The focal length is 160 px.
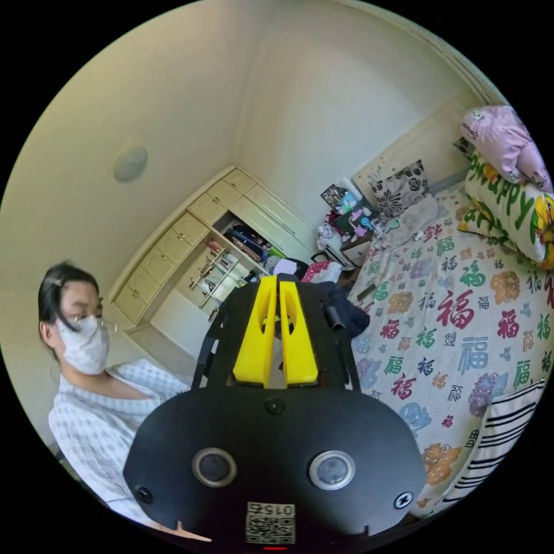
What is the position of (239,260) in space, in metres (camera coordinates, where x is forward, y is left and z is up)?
(3.220, 0.723, 0.412)

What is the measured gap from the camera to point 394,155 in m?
1.219

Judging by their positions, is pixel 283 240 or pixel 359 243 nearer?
pixel 359 243

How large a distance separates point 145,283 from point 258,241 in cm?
225.1

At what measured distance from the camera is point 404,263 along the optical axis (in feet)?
3.684

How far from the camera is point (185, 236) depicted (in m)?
2.590

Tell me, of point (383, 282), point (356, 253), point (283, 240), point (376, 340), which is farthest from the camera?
point (283, 240)

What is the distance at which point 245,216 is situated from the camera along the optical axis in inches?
112.25

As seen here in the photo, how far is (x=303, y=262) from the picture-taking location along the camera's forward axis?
8.288 ft

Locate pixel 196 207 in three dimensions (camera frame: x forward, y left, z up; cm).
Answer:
(259.1, 144.2, 133.8)

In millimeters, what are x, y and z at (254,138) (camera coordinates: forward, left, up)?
(2124, 363, 2408)

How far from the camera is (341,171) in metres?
1.900

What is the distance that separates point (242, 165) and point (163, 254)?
2.301 metres

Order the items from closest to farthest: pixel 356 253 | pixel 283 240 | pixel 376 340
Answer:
1. pixel 376 340
2. pixel 356 253
3. pixel 283 240

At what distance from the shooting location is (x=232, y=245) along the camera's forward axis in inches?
113.01

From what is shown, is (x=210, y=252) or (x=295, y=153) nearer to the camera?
(x=295, y=153)

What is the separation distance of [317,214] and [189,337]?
3.466 meters

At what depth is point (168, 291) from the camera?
2.739 m

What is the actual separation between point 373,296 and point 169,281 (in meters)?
3.043

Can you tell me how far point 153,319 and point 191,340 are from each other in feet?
3.041

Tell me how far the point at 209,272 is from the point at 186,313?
0.945 m

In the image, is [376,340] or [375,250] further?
[375,250]

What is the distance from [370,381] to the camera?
75.4 cm
